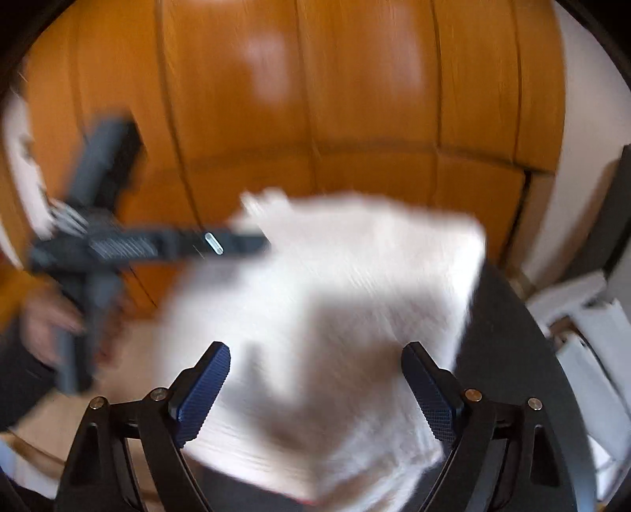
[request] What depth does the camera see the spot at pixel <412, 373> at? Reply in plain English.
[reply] 3.8 inches or so.
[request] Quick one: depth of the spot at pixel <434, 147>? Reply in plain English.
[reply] Roughly 21.1 inches from the viewpoint.
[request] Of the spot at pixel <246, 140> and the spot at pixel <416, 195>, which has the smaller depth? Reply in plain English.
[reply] The spot at pixel <246, 140>, I think.
